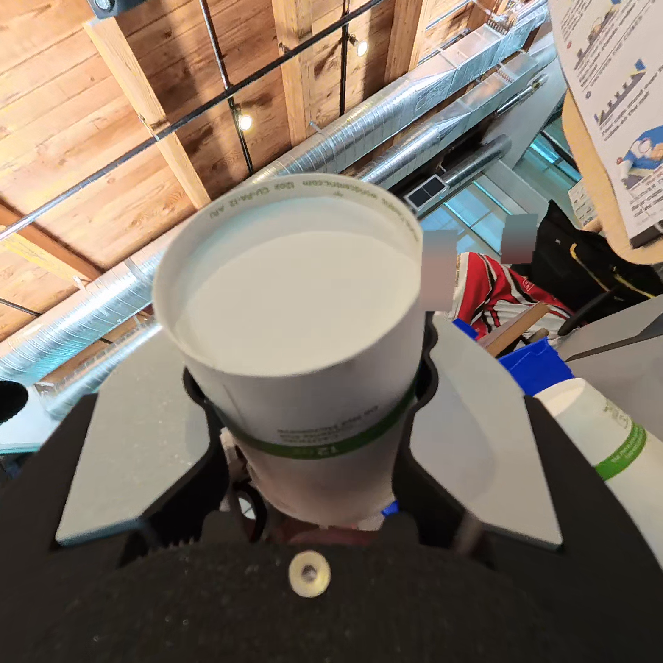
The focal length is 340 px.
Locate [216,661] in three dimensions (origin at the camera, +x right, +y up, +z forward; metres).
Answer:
(-0.014, -0.040, 0.040)

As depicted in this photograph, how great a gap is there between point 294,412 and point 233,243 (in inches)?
1.64

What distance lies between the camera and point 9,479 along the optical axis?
129.4cm

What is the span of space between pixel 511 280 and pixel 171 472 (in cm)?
142.2

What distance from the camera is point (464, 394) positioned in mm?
88

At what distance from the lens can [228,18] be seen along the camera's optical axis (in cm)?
232.4

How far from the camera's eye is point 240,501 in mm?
177

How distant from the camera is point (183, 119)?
219.9cm

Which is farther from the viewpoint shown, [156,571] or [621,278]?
[621,278]

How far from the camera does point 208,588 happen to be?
46mm

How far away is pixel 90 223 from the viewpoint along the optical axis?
2825 millimetres

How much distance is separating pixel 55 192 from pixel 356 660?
11.011 feet

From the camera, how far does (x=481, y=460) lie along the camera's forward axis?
0.07 meters

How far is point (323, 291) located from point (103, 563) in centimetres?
6.0

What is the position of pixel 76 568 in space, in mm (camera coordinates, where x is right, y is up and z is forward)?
(-40, -37, 50)

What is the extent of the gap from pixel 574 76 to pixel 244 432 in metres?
0.52

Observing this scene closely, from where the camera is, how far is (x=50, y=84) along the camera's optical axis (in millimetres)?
1963

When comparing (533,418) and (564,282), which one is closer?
(533,418)

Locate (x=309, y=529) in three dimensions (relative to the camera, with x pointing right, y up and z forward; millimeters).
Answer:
(-13, -113, 193)

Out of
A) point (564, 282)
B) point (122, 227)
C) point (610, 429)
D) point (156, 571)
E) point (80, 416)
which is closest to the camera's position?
point (156, 571)

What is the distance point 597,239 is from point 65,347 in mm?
3621

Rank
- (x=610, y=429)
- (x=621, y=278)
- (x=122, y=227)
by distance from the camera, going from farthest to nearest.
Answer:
(x=122, y=227) → (x=621, y=278) → (x=610, y=429)

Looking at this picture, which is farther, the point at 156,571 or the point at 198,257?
the point at 198,257
